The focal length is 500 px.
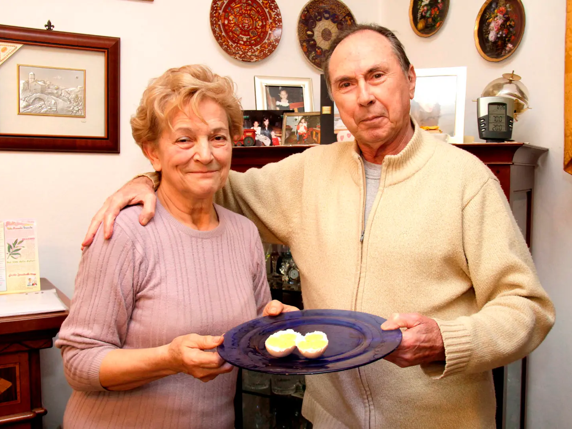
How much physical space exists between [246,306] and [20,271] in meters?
1.16

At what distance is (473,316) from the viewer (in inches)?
50.1

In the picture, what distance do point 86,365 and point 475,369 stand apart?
0.96 metres

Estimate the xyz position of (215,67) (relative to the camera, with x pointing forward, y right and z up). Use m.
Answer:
(2.80, -0.40, 0.83)

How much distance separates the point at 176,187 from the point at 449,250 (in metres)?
0.79

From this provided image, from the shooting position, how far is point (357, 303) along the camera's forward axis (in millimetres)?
1446

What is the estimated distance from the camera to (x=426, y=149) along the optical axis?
1514mm

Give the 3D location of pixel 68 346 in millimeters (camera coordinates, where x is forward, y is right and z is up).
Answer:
(1272, -556, -336)

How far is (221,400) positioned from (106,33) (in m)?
1.93

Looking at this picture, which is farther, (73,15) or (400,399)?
(73,15)

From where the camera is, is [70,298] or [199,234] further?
[70,298]

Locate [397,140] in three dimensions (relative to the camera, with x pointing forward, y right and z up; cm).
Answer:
(155, 35, 23)

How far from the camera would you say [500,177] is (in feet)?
6.71

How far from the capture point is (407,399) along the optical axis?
141 centimetres

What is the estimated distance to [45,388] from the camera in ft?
7.99

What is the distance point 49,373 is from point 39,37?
1.60 metres

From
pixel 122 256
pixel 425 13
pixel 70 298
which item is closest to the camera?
pixel 122 256

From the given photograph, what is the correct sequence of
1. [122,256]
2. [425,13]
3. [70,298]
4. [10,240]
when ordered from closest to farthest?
[122,256], [10,240], [70,298], [425,13]

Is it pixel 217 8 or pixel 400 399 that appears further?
pixel 217 8

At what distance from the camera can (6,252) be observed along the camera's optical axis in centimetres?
204

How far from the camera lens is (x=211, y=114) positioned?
139 centimetres

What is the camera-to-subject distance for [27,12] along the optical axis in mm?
2312

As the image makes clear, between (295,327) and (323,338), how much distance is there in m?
0.12
